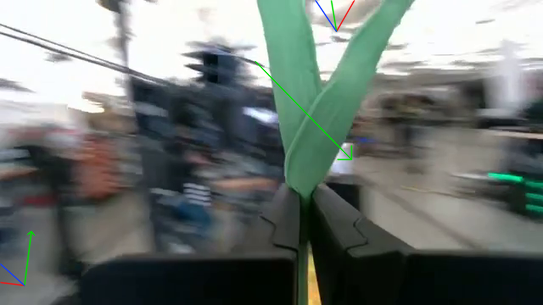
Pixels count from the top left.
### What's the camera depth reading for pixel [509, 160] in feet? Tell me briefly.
Maybe 9.8 ft.

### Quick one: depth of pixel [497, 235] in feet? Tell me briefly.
8.2 ft or so.

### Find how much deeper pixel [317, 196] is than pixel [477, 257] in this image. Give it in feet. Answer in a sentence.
Pixel [317, 196] is 0.2 ft farther back.

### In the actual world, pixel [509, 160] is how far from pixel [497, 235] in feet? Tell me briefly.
Close to 3.2 ft.

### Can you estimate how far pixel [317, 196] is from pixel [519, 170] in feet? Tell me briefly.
Around 12.4 ft.

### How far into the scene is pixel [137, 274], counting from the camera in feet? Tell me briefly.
0.1 ft from the camera.

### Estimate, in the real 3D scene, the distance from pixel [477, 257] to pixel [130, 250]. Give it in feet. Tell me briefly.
Best guess: 12.0 ft.

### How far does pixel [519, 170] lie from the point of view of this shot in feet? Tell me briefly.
Maybe 9.3 ft.

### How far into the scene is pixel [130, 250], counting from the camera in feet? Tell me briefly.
Approximately 10.2 ft.

